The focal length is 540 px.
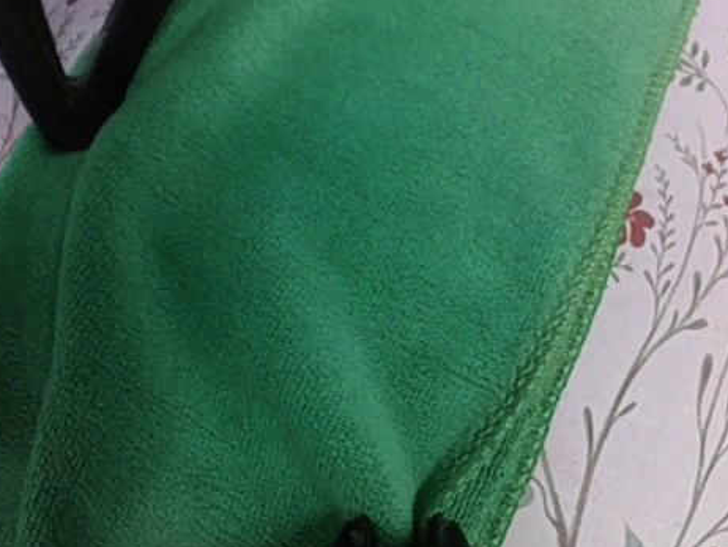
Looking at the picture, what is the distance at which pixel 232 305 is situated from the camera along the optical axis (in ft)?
0.345

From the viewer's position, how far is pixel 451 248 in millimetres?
108

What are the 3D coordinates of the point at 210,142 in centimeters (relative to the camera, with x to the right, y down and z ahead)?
(-3.4, -2.9, 11.4)

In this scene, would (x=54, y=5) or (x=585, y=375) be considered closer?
(x=585, y=375)

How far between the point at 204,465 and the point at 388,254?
0.056 meters

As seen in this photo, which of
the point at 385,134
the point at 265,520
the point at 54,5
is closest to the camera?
the point at 265,520

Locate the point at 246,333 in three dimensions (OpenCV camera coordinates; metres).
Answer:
(-0.023, 0.012, 0.103)

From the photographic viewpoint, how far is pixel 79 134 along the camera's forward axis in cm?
11.7

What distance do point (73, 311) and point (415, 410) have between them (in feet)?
0.246

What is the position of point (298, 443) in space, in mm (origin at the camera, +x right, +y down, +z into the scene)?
(-12, 32, 97)

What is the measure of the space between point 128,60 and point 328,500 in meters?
0.103

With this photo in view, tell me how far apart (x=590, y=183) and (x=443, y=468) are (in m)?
0.069

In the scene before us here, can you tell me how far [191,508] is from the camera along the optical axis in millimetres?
94

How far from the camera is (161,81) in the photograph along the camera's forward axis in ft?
0.389

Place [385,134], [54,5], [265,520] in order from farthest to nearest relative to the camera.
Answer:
[54,5]
[385,134]
[265,520]

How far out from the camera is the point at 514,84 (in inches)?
4.68

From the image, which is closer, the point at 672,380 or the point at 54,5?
the point at 672,380

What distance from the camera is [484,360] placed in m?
0.101

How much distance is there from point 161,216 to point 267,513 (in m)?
0.064

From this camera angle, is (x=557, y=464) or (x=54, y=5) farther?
(x=54, y=5)

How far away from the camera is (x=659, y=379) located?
104 millimetres

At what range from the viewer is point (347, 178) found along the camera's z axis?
0.113 metres

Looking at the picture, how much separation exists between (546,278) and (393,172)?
39 millimetres
